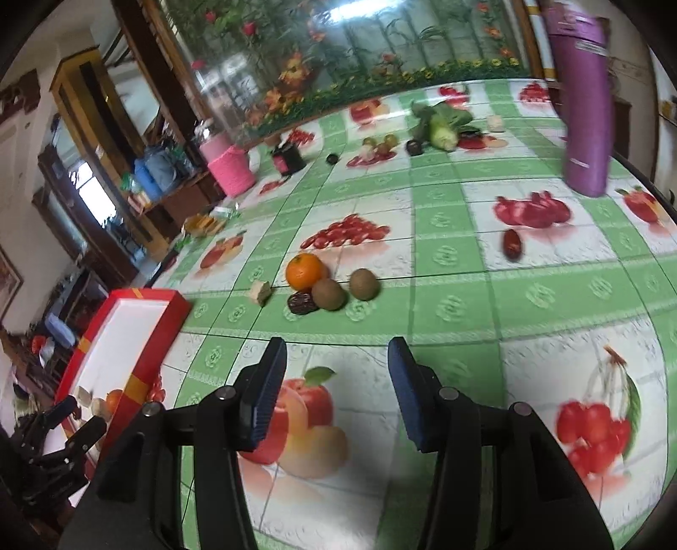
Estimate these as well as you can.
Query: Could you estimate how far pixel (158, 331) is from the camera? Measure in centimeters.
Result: 24 centimeters
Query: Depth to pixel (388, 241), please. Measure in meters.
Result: 0.23 meters
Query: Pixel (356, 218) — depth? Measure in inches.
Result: 11 inches
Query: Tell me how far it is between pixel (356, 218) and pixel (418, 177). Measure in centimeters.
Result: 10 centimeters
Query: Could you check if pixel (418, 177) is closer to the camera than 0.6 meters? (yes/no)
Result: yes
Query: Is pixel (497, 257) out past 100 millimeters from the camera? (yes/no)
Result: yes
